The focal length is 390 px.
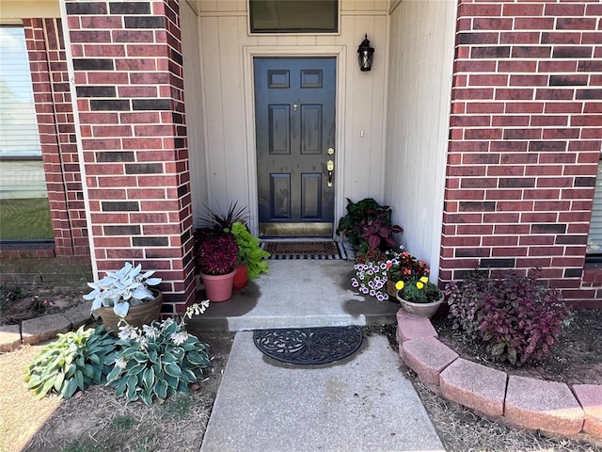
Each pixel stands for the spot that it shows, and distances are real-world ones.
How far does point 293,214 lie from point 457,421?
9.24 ft

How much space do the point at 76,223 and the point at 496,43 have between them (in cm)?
355

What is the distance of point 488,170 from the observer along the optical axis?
2512 millimetres

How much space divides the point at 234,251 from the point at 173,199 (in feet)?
2.17

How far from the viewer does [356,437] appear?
5.99ft

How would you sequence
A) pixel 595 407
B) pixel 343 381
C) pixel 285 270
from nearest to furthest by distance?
pixel 595 407 → pixel 343 381 → pixel 285 270

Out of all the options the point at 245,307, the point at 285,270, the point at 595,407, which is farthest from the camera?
the point at 285,270

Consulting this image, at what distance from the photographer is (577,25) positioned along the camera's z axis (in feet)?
7.67

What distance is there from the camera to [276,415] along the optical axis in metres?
1.97

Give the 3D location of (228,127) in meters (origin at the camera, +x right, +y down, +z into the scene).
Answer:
(-0.76, -1.02, 4.04)

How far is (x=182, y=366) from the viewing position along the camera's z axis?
88.7 inches

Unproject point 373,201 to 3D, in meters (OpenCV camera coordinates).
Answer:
(0.78, -0.27, 4.16)

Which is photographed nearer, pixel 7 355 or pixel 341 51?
pixel 7 355

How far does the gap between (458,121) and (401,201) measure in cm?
126

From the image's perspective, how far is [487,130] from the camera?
8.04ft

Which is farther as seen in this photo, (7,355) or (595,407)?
(7,355)

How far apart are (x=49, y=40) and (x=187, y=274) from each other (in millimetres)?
2261

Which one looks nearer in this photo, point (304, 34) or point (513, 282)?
point (513, 282)

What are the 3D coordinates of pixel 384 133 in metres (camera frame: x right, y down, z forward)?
(0.89, -0.99, 4.15)

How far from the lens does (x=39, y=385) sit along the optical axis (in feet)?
7.13

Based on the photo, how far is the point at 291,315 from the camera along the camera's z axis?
2.76 meters

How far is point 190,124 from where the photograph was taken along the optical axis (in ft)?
11.1

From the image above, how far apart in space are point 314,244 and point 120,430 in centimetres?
271
